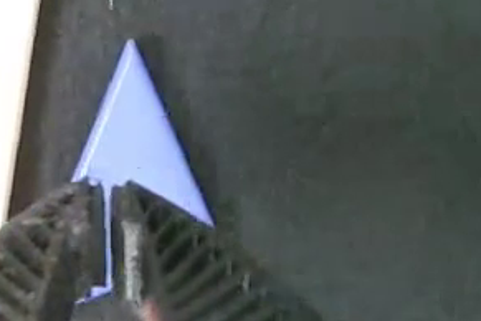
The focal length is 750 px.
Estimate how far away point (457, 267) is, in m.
0.173
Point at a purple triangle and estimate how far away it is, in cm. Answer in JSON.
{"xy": [131, 133], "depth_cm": 16.1}
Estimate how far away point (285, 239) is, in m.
0.171
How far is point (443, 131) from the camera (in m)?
0.166
